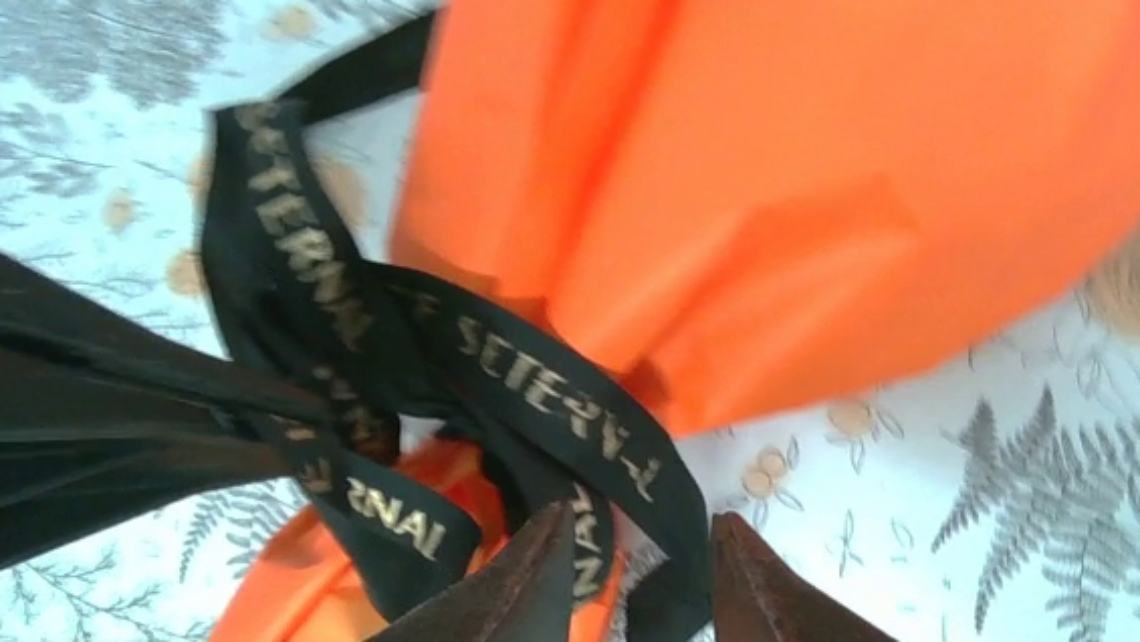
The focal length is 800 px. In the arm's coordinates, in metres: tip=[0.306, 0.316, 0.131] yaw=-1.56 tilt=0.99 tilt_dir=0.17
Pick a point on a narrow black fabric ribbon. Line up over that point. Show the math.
Narrow black fabric ribbon: pixel (428, 348)
Spot straight below the gripper: (707, 519)
Error right in the picture ≈ -0.074 m
Error up in the picture ≈ 0.047 m
Picture right, in the arm's axes = (cos(yaw), sin(yaw)) = (cos(-1.56), sin(-1.56)) = (0.011, -1.000)
Picture up, in the arm's axes = (-sin(yaw), cos(yaw)) = (1.000, 0.011)
Move = error right × picture right + error up × picture up = -0.074 × (0.011, -1.000) + 0.047 × (1.000, 0.011) = (0.046, 0.075) m
Target = tip + move = (0.306, 0.316) + (0.046, 0.075) = (0.352, 0.391) m
Distance to move = √(0.046² + 0.075²) = 0.088 m
Lined up before moving (within 0.02 m)? 0.088 ≥ 0.02, so no
